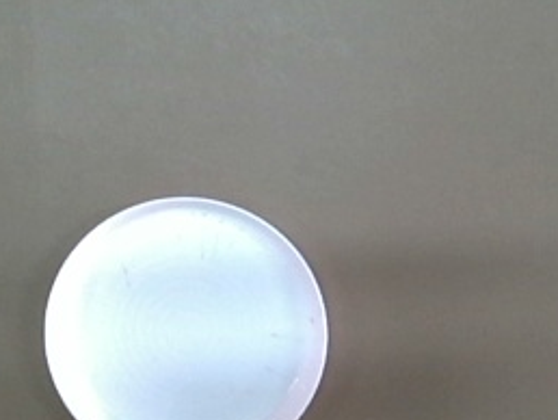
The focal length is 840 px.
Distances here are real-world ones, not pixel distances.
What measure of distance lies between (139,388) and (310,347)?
11.9 cm

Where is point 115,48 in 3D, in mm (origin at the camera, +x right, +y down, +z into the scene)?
(-105, -102, 542)

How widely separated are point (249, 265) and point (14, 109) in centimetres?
18.3

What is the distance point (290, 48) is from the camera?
0.546 metres

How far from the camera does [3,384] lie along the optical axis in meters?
0.561

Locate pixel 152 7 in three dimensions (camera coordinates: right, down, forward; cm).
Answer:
(-8.1, -12.8, 54.0)

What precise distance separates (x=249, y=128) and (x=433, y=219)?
0.136 m

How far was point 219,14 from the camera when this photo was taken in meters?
0.542

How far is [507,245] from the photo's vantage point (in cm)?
56.2

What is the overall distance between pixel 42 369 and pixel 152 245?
115 millimetres

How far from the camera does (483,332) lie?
568 millimetres

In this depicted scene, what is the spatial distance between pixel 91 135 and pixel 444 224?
9.41 inches

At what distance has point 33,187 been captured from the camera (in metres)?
0.549

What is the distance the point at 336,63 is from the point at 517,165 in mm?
138

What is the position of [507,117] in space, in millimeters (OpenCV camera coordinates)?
(149, -60, 554)

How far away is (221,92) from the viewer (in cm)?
54.7

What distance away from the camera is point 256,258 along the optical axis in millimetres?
555

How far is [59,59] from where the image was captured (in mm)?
542
